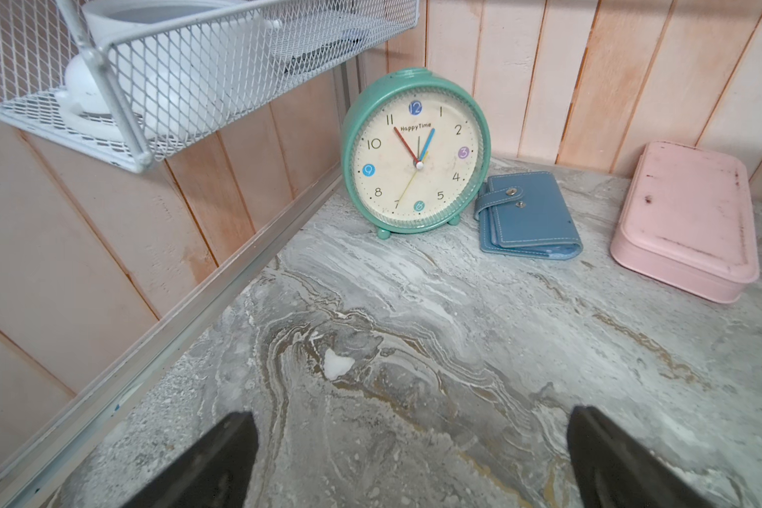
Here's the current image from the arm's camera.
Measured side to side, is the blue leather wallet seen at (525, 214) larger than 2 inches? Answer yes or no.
Yes
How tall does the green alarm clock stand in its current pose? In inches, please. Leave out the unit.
4.9
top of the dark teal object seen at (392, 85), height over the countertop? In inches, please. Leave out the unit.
5.0
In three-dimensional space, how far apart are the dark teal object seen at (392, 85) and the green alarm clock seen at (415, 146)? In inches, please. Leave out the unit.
1.9
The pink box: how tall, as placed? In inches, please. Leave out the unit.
1.3
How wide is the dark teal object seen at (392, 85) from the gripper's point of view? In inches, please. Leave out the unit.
4.7
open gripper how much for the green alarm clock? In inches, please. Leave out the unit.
4.7
